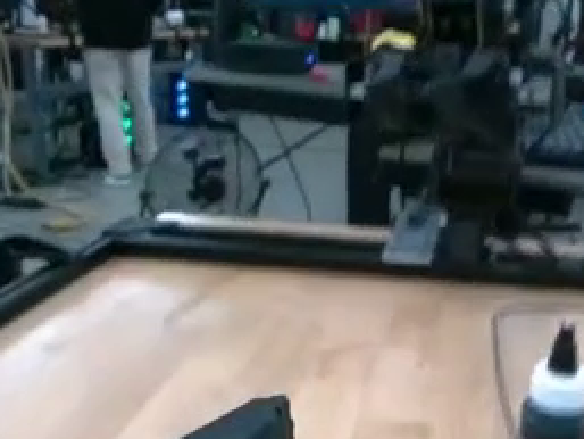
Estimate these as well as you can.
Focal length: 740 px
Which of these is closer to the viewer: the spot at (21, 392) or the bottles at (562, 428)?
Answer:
the bottles at (562, 428)
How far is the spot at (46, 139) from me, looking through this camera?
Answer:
approximately 186.4 inches
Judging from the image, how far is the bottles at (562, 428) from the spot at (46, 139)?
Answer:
approximately 184.9 inches
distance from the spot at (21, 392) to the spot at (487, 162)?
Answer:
approximately 17.7 inches
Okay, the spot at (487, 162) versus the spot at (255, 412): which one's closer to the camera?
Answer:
the spot at (255, 412)
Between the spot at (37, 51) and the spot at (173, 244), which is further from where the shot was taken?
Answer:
the spot at (37, 51)
